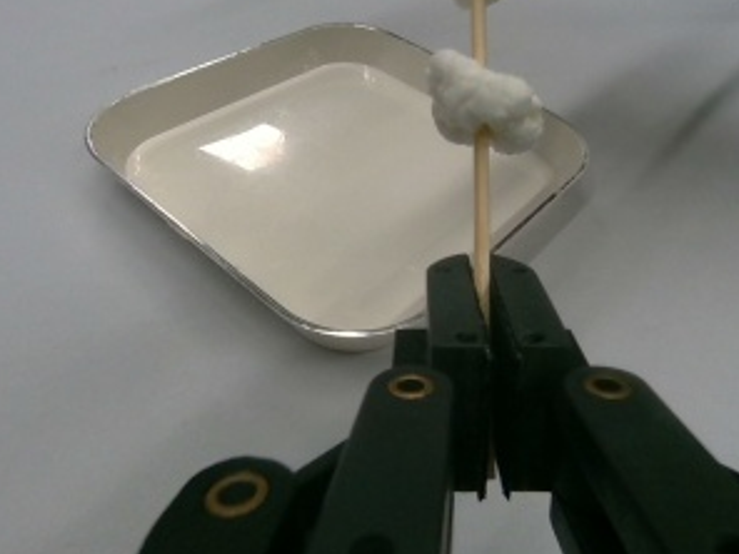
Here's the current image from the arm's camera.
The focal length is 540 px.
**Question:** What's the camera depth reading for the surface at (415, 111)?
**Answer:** Its depth is about 251 mm.

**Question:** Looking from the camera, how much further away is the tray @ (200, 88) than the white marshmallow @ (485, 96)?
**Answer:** Just about 133 mm.

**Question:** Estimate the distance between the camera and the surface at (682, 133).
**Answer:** I'd say 258 mm.

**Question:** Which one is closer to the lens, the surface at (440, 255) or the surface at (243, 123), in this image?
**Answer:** Closer: the surface at (440, 255)

